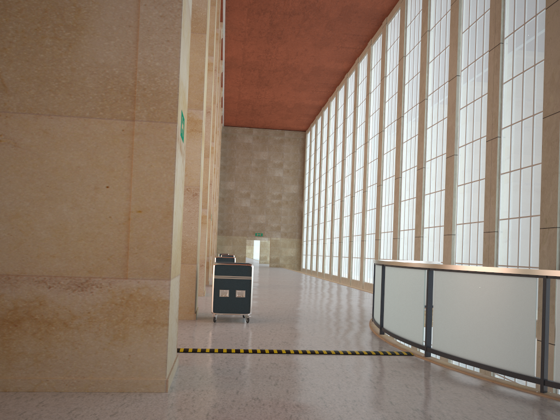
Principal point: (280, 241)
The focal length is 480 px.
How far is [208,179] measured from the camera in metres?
19.5

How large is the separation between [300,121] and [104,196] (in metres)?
52.6

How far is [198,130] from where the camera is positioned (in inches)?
510

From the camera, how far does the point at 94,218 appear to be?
6.27 meters

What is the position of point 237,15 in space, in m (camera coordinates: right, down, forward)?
(-2.78, -14.87, 31.74)

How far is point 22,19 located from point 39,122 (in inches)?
52.6

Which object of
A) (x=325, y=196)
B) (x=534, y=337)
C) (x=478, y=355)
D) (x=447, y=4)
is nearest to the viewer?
(x=534, y=337)

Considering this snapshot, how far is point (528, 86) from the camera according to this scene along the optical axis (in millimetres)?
16387

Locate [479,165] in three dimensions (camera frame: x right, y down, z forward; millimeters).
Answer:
(7958, -3016, 19266)

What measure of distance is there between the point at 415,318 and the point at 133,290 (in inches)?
223

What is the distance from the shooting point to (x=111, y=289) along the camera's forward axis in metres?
6.25

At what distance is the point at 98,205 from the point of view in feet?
20.6

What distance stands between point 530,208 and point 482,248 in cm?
323

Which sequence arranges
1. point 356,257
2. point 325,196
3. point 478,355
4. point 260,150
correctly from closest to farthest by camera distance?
point 478,355
point 356,257
point 325,196
point 260,150

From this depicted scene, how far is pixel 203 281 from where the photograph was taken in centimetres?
1942

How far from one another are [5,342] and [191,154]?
781 cm

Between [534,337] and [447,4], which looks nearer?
[534,337]

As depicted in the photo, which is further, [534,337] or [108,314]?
[534,337]

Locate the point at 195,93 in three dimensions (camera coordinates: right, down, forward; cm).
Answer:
(-226, -396, 1296)

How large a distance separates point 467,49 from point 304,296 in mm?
12681

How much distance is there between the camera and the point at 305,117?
54951 millimetres

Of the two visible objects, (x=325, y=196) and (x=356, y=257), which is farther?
(x=325, y=196)

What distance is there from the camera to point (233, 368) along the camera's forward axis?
7714 mm
